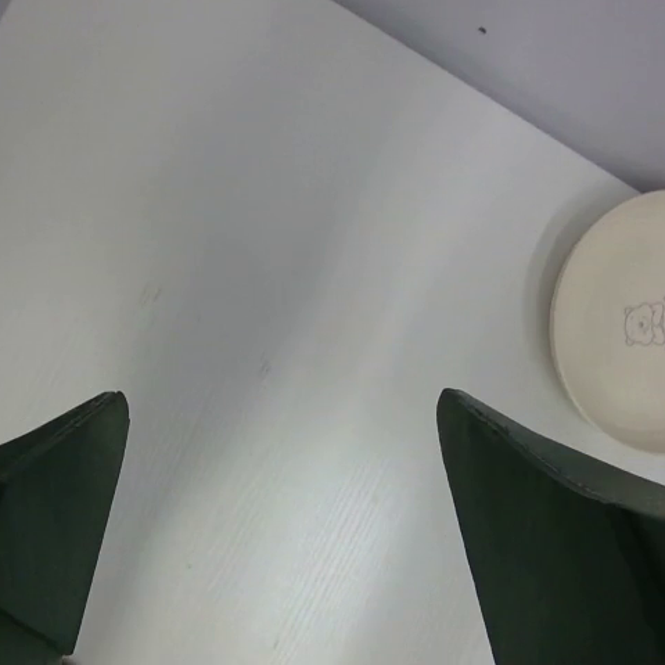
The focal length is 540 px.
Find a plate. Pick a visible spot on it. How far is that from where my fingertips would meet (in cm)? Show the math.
Where the fingertips would meet: pixel (280, 403), depth ≈ 14.9 cm
Plate: pixel (644, 326), depth ≈ 41.5 cm
Ahead = object depth - fingertip depth = 41.5 - 14.9 = 26.6 cm
Right of the fingertips ≈ 28.4 cm
Down from the fingertips ≈ -2.5 cm
Total distance = sqrt(ahead^2 + right^2 + down^2) = sqrt(26.6^2 + 28.4^2 + (-2.5)^2) = 39.0 cm
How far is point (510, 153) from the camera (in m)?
0.396
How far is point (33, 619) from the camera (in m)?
0.094
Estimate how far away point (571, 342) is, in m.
0.407
